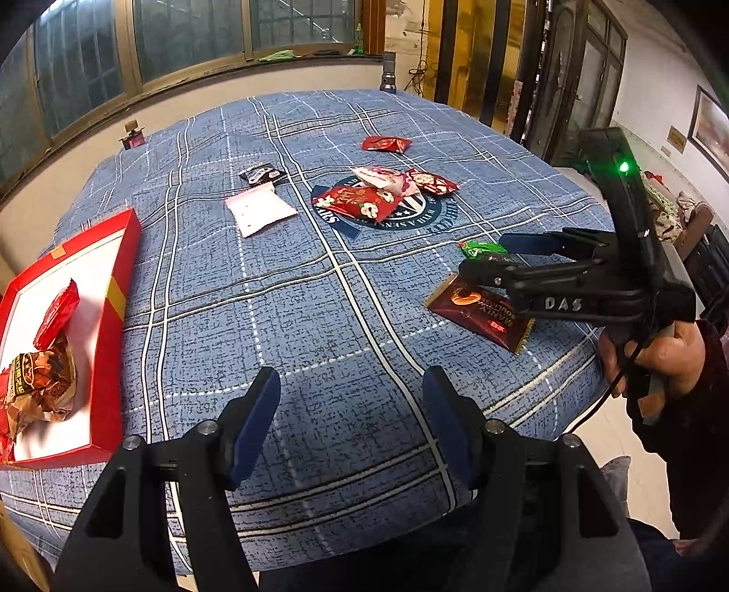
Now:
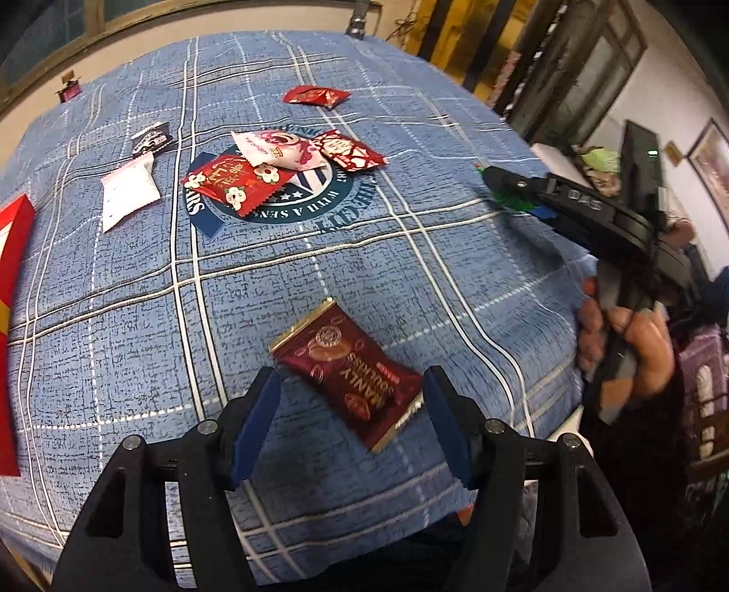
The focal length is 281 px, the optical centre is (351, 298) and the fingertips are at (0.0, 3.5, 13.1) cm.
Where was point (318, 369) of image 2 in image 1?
[464, 309]
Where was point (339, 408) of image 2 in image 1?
[486, 330]
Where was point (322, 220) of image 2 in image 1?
[430, 227]
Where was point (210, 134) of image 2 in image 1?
[315, 172]
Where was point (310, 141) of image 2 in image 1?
[406, 175]
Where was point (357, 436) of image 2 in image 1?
[501, 347]
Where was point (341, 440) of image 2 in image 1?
[492, 351]
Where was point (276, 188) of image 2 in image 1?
[393, 207]
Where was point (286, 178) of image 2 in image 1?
[398, 200]
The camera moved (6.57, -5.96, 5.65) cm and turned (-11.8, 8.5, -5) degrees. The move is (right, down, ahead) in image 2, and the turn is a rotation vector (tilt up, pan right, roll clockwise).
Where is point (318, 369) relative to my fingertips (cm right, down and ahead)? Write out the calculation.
In image 1: (464, 309)
Lens distortion: small
With the camera's turn undone = (464, 309) rotated by (11.8, -8.5, 5) degrees = (420, 259)
Disparity in y = 259 - 369 = -110 px
Pixels from centre = 259 - 298 = -39 px
Depth = (focal length * move down - pixels from centre * move ahead) / disparity = (281 * (-5.96) - (-39) * 5.65) / (-110) = (-1674.76 - (-220.35)) / (-110) = -1454.41 / (-110) = 13.2 cm
Right of the camera = (x - centre x) * depth / focal length = (318 - 351) * 13.2 / 281 = -1.6 cm
Down from the camera = (y - centre y) * depth / focal length = (369 - 298) * 13.2 / 281 = 3.3 cm
Offset = (right, down, depth) - fingertips = (-1.6, 3.3, 13.2) - (0.0, 3.5, 13.1) = (-1.6, -0.2, 0.1) cm
If I closed now, would that point be between the fingertips? yes
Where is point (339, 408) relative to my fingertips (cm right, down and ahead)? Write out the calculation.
In image 1: (486, 330)
Lens distortion: small
With the camera's turn undone = (486, 330) rotated by (11.8, -8.5, 5) degrees = (437, 281)
Disparity in y = 281 - 408 = -127 px
Pixels from centre = 281 - 298 = -17 px
Depth = (focal length * move down - pixels from centre * move ahead) / disparity = (281 * (-5.96) - (-17) * 5.65) / (-127) = (-1674.76 - (-96.05)) / (-127) = -1578.71 / (-127) = 12.4 cm
Right of the camera ~ -0.6 cm
Down from the camera ~ 5.1 cm
Offset = (right, down, depth) - fingertips = (-0.6, 5.1, 12.4) - (0.0, 3.5, 13.1) = (-0.6, 1.6, -0.7) cm
If I closed now, would that point be between the fingertips? maybe
